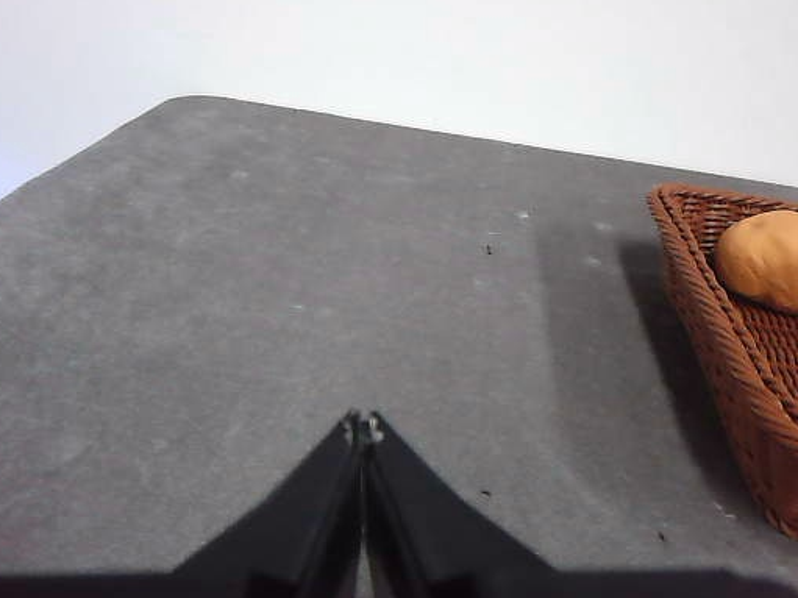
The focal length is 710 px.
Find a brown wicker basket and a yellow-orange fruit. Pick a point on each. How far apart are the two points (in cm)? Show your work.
Brown wicker basket: pixel (789, 417), depth ≈ 26.7 cm
Yellow-orange fruit: pixel (789, 263), depth ≈ 42.0 cm
Offset across the image ≈ 11.2 cm
Depth offset = 42.0 − 26.7 = 15.3 cm
Straight-line distance = √(offset across the image² + depth offset²) = √(11.2² + 15.3²) = 19.0 cm
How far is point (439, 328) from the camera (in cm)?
40.6
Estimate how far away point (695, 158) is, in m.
0.730
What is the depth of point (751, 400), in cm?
28.1
